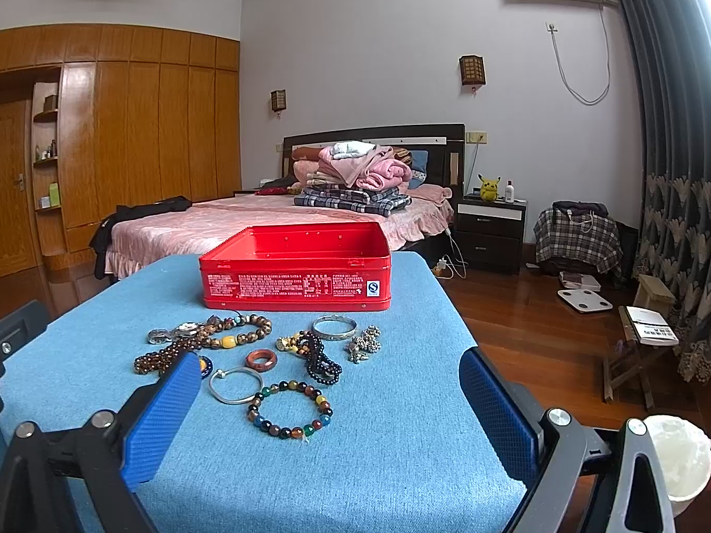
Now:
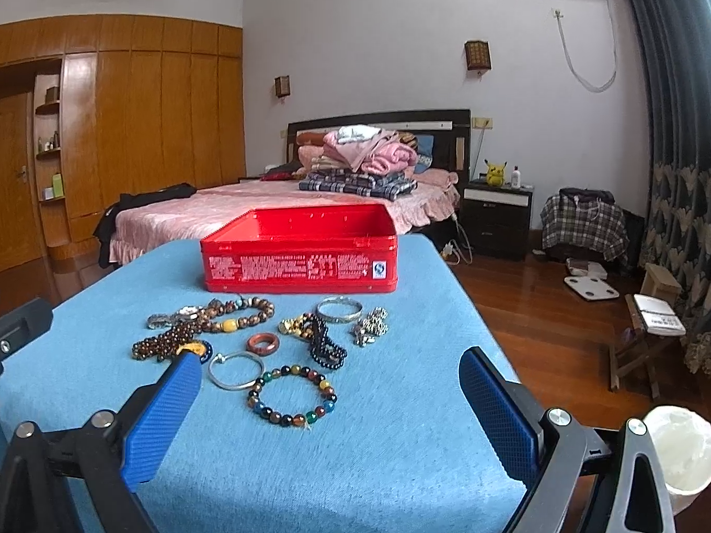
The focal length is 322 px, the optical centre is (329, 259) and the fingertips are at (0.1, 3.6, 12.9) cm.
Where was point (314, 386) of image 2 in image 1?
[311, 401]
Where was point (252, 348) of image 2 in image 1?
[251, 364]
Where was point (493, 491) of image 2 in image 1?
[481, 498]
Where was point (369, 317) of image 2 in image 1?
[363, 335]
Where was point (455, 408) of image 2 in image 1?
[445, 421]
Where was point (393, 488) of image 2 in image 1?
[386, 495]
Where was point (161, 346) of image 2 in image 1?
[162, 361]
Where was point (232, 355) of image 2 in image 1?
[232, 371]
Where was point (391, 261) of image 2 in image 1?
[385, 280]
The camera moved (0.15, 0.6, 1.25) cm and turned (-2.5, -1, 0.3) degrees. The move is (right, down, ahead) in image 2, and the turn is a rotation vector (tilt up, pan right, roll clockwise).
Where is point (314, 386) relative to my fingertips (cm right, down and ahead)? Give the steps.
Same point in image 1: (311, 401)
Lens distortion: small
Without the rotation = (311, 401) rotated by (2.5, 1, -0.3) degrees = (318, 384)
Disparity in x = 318 - 314 = 4 px, too small to triangulate
Depth ≈ 22.7 cm
Right of the camera ≈ -1.2 cm
Down from the camera ≈ 9.5 cm
Offset = (right, down, depth) - fingertips = (-1.2, 9.5, 22.7) - (0.1, 3.6, 12.9) = (-1.3, 5.9, 9.8) cm
Would closing now pinch that exact spot? no
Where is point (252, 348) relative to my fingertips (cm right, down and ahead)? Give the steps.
Same point in image 1: (251, 364)
Lens distortion: small
Without the rotation = (251, 364) rotated by (2.5, 1, -0.3) degrees = (258, 349)
Disparity in x = 258 - 252 = 6 px, too small to triangulate
Depth ≈ 26.6 cm
Right of the camera ≈ -6.7 cm
Down from the camera ≈ 7.8 cm
Offset = (right, down, depth) - fingertips = (-6.7, 7.8, 26.6) - (0.1, 3.6, 12.9) = (-6.8, 4.2, 13.7) cm
Would closing now pinch that exact spot? no
